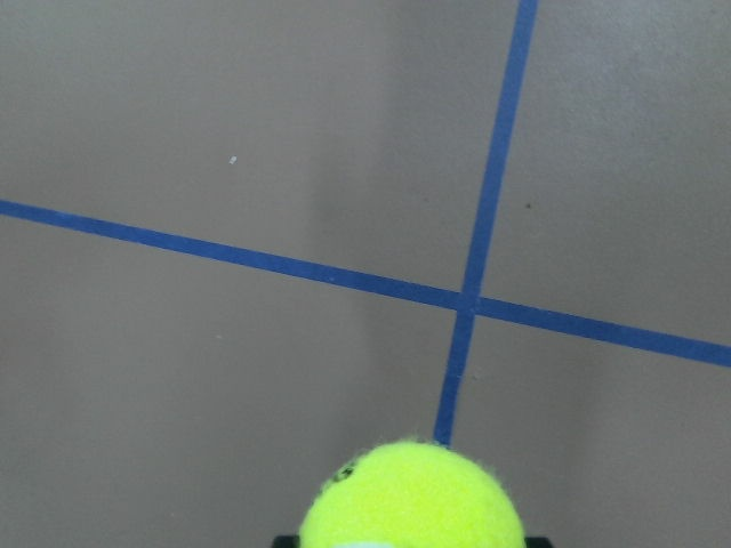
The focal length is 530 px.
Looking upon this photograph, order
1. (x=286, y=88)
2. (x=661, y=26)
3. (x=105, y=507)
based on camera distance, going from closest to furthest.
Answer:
1. (x=661, y=26)
2. (x=286, y=88)
3. (x=105, y=507)

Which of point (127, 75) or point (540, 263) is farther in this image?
point (127, 75)

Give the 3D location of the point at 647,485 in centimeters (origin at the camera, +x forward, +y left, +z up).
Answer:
(26.3, -14.1, -10.7)

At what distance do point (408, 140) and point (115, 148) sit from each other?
19.2cm

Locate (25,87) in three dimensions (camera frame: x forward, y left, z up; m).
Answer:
(0.361, 0.234, 0.127)

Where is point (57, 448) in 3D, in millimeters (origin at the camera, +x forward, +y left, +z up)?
(346, 203, -116)

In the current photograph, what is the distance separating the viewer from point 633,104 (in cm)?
26.9

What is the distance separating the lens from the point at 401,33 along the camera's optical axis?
299mm

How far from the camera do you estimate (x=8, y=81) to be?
14.35 inches

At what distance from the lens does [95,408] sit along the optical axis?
0.34 meters

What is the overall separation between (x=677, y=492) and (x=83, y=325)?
35.7 centimetres

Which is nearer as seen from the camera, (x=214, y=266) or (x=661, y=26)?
(x=661, y=26)

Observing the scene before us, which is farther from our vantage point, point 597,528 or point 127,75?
point 127,75

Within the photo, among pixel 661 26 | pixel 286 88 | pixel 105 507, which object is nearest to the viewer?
pixel 661 26

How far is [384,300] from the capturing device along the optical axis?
0.975 ft

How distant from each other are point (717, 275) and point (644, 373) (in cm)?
6.0

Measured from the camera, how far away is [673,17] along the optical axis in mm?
266

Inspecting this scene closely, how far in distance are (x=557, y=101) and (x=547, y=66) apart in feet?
0.06

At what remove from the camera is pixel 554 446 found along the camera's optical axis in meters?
0.27

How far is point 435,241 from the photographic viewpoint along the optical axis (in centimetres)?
29.1

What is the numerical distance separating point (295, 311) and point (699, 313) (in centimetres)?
21.2

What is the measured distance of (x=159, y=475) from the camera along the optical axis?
32.8cm

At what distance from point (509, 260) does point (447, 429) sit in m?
0.10
